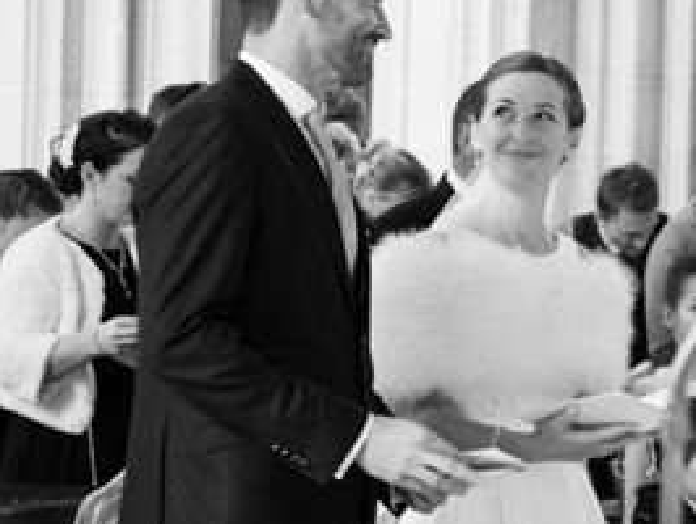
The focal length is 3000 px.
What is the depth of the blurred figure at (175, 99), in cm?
754.5
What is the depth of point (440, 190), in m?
6.459
